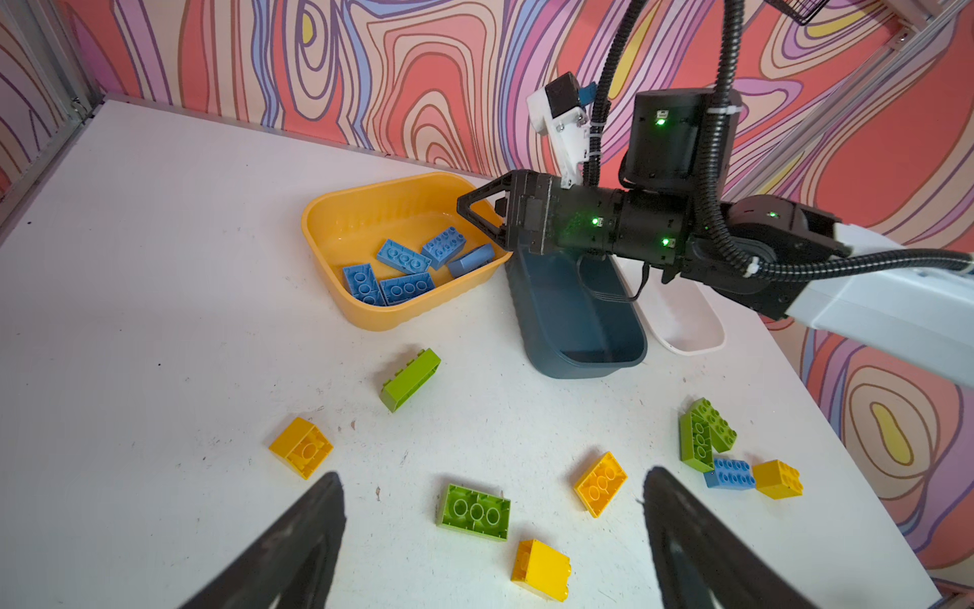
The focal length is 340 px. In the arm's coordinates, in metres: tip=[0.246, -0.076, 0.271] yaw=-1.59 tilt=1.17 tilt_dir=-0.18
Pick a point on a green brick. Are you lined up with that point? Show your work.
Green brick: pixel (475, 511)
Where the gripper would land if lowered vertically: (373, 561)
Gap right in the image ~ 0.085 m
Gap up in the image ~ 0.036 m
Image right, in the arm's axes = (cos(yaw), sin(yaw)) = (cos(-1.59), sin(-1.59)) = (-0.019, -1.000)
Image up, in the arm's axes = (-sin(yaw), cos(yaw)) = (1.000, -0.019)
Move = gap right * image right + gap up * image up = 0.085 * (-0.019, -1.000) + 0.036 * (1.000, -0.019) = (0.034, -0.086) m
Goal = tip + move = (0.246, -0.076) + (0.034, -0.086) = (0.280, -0.162) m
Distance to move = sqrt(0.034**2 + (-0.086)**2) = 0.092 m
Lined up (within 0.02 m)? 0.092 >= 0.02, so no
